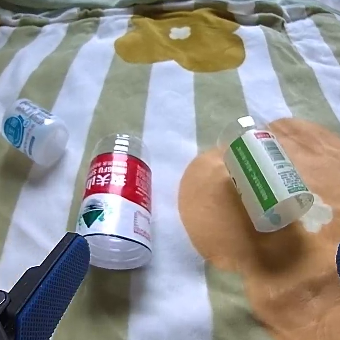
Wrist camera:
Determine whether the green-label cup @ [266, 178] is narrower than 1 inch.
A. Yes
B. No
B
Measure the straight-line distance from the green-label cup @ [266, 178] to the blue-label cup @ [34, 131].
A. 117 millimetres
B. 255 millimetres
B
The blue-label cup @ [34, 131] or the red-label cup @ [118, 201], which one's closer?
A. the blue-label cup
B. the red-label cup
B
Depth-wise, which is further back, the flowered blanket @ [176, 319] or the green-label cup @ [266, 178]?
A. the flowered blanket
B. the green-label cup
B
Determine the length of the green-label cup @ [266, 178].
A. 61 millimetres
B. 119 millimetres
B
